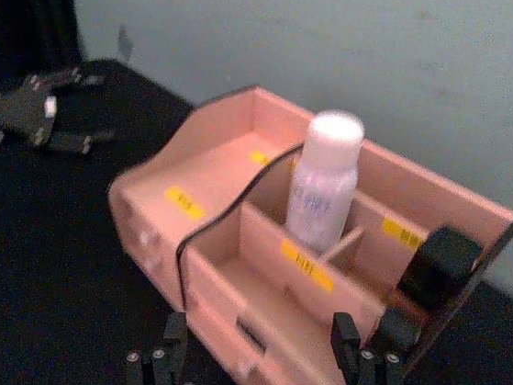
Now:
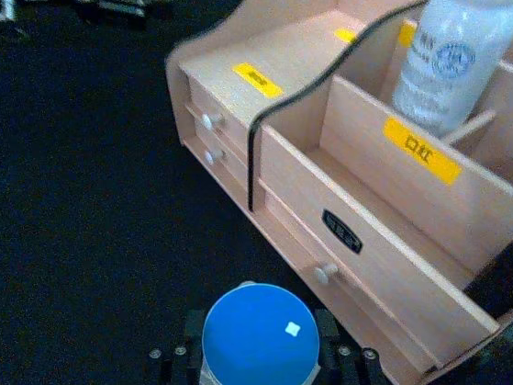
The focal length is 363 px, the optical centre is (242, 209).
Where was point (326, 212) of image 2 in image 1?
[240, 317]
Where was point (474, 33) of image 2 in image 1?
[327, 188]
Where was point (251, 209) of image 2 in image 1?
[186, 310]
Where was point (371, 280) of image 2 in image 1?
[277, 373]
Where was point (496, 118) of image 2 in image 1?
[364, 231]
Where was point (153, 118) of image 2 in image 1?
[100, 226]
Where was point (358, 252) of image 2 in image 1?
[265, 351]
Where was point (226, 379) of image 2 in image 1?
out of view
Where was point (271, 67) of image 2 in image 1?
[196, 190]
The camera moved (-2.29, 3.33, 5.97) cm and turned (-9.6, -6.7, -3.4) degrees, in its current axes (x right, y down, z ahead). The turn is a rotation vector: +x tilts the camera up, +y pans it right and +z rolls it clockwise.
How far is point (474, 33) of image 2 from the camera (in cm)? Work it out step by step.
Match in image 1: (327, 188)
Lens distortion: small
With the camera's turn undone = (327, 188) rotated by (9.6, 6.7, 3.4) degrees = (379, 131)
Disparity in y = 131 - 33 = 98 px
Pixels from centre = 131 - 209 = -78 px
Depth = (focal length × move down - pixels from centre × move ahead) / disparity = (363 × 3.33 - (-78) × 5.97) / 98 = (1208.79 - (-465.66)) / 98 = 1674.45 / 98 = 17.1 cm
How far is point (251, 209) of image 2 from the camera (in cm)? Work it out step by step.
Match in image 1: (186, 310)
Lens distortion: small
With the camera's turn undone = (186, 310) rotated by (9.6, 6.7, 3.4) degrees = (226, 244)
Disparity in y = 244 - 209 = 35 px
Pixels from centre = 244 - 209 = 35 px
Depth = (focal length × move down - pixels from centre × move ahead) / disparity = (363 × 3.33 - 35 × 5.97) / 35 = (1208.79 - 208.95) / 35 = 999.84 / 35 = 28.6 cm
